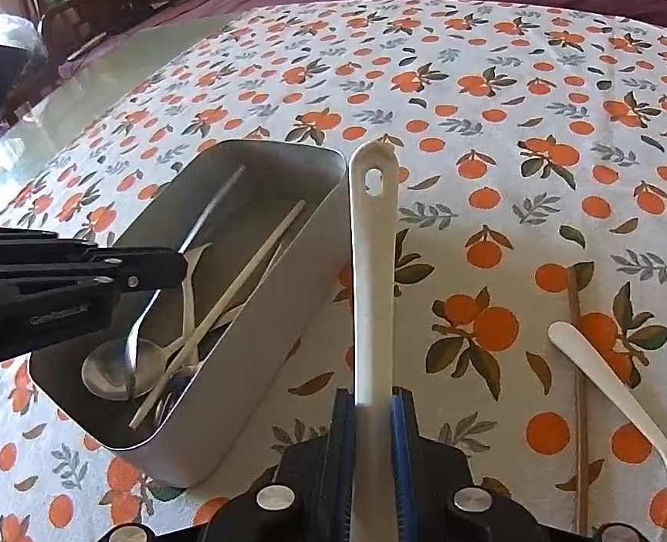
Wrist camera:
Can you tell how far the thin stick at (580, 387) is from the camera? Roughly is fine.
0.20 m
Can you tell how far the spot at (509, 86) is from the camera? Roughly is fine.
0.40 m
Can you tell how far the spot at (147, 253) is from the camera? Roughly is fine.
0.22 m
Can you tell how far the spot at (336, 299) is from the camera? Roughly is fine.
0.28 m
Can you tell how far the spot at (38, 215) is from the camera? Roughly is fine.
0.46 m
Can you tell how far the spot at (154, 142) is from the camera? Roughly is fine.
0.49 m
